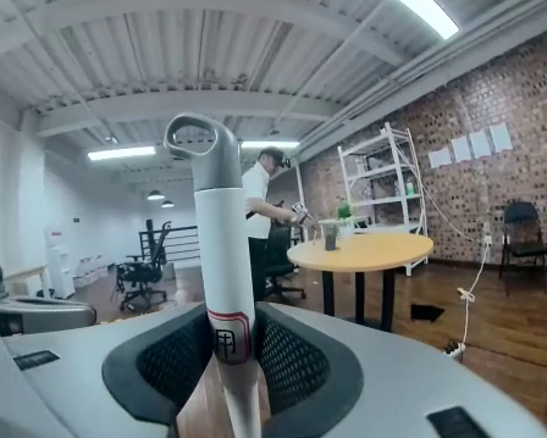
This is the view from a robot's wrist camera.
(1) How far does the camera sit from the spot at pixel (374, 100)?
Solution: Approx. 304 cm
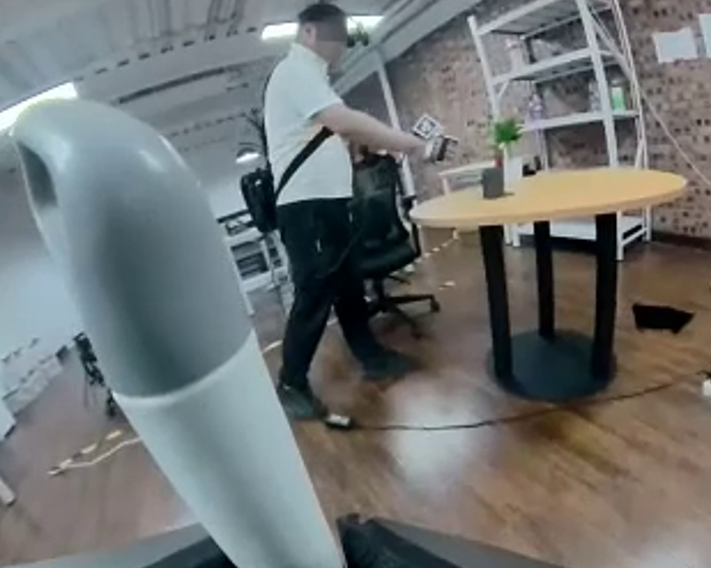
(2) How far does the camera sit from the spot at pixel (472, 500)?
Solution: Approx. 104 cm
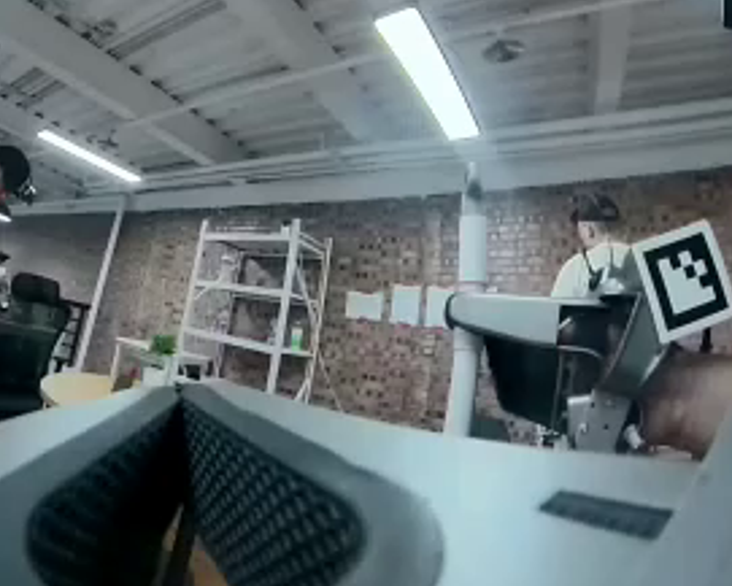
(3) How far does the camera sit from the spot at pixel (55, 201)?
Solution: Approx. 601 cm
